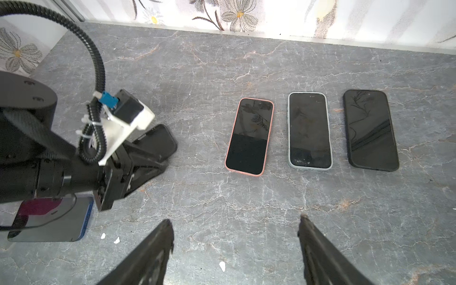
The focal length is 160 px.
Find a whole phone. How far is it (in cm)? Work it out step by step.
Location: (371, 141)
Endpoints: (367, 90), (374, 169)
Span in the image = sqrt((374 - 367)^2 + (169 - 90)^2) = 79 px
Actual span ≈ 14.9 cm
Distance = focal length * actual span / span in the image = 160 * 14.9 / 79 = 30.2 cm
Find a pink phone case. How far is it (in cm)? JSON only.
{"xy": [230, 169], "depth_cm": 30.0}
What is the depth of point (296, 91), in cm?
35.2
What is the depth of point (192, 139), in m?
0.338
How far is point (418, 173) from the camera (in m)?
0.268
